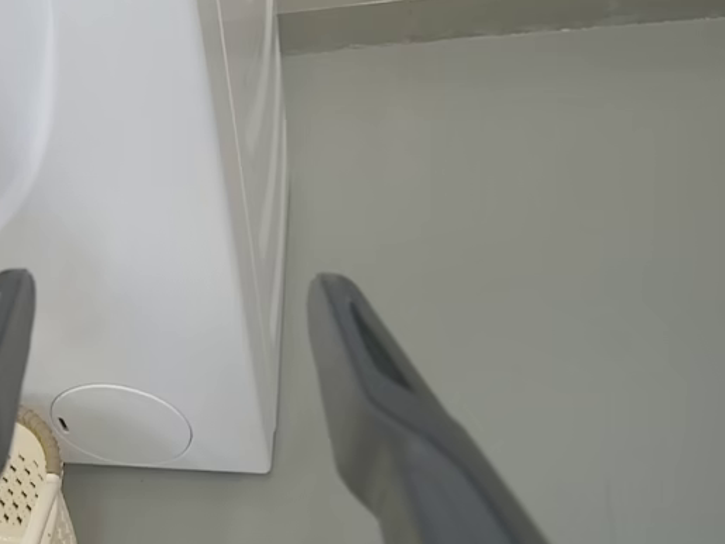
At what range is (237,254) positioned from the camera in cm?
38.5

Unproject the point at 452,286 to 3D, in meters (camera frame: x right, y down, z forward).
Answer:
(0.079, 0.012, 0.697)

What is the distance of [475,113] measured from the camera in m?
0.930

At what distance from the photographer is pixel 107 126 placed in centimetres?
31.8

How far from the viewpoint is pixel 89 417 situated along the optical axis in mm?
470

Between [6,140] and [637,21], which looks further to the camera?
[637,21]

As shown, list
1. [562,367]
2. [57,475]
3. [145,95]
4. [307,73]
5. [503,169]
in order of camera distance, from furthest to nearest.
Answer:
[307,73]
[503,169]
[562,367]
[57,475]
[145,95]

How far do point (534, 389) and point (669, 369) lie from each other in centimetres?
10.1

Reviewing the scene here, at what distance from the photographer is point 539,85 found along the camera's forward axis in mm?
977

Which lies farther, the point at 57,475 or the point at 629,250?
the point at 629,250

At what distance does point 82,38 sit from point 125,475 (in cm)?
36.7

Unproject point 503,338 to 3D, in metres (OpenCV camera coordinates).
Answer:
(0.112, 0.053, 0.649)

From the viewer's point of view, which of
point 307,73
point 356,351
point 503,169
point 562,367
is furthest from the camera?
point 307,73

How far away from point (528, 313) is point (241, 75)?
1.206 ft

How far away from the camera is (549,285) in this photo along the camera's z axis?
69.7 cm

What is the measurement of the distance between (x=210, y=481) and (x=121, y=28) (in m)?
0.366

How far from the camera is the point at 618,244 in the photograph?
738mm

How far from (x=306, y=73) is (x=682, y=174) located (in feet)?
1.573

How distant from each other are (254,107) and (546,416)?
319 millimetres

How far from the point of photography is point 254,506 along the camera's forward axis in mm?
524

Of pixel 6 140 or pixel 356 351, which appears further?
pixel 6 140

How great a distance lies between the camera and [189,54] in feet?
0.977

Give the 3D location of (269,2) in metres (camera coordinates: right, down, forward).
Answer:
(-0.075, -0.237, 0.593)
